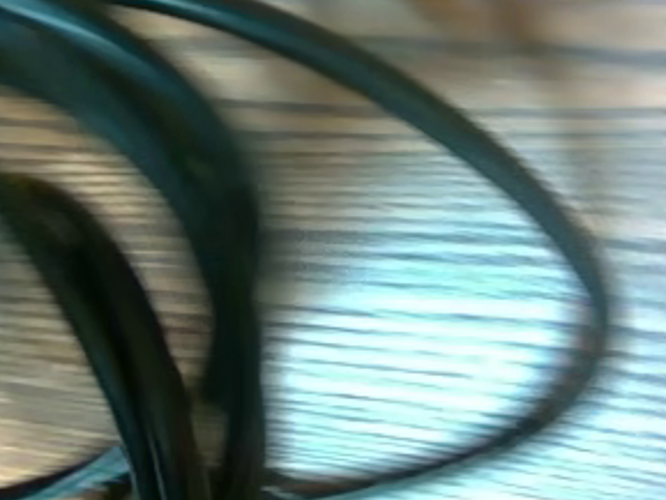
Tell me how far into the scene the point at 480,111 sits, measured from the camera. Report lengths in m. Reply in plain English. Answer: Somewhere near 0.123 metres.
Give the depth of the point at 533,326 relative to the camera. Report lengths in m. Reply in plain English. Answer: 0.138 metres, roughly.
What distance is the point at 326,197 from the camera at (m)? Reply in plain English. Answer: The point at 326,197 sits about 0.134 metres away.
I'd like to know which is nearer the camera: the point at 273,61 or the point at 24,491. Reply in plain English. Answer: The point at 273,61, I think.
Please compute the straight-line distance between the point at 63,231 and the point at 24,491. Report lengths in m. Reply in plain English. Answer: roughly 0.083 metres
